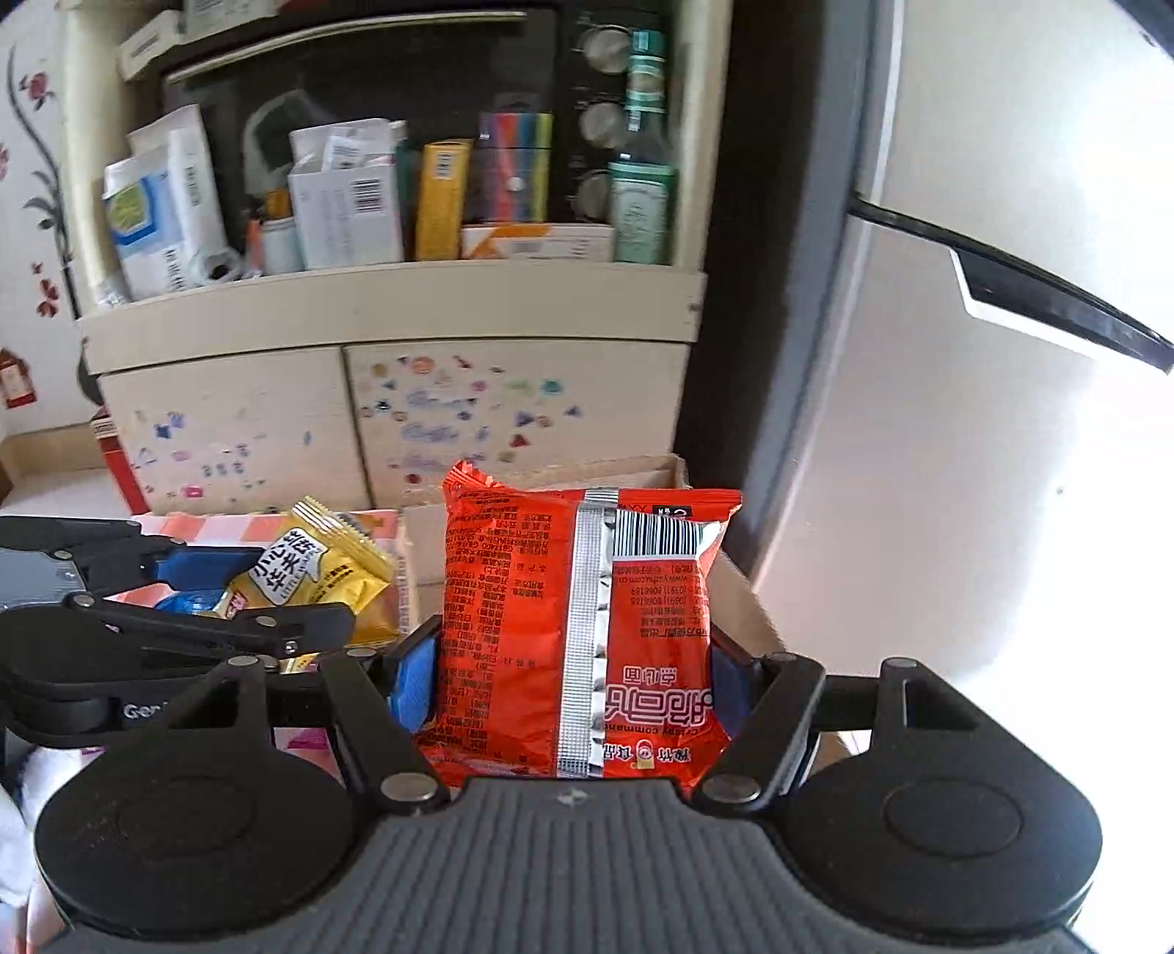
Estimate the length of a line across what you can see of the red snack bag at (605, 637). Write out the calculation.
Physical size ≈ 6.1 cm
Edge pixels: (445, 622), (708, 647)
Size in the image = √((708 − 445)² + (647 − 622)²) = 264 px
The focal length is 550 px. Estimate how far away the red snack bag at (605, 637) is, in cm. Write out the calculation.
Distance = focal length × physical size / size in the image = 550 × 6.1 / 264 = 12.7 cm
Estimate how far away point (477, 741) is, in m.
0.110
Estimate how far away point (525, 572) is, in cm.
12.9
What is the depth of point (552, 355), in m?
0.400
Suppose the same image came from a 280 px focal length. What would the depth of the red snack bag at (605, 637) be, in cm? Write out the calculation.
Distance = focal length × physical size / size in the image = 280 × 6.1 / 264 = 6.5 cm
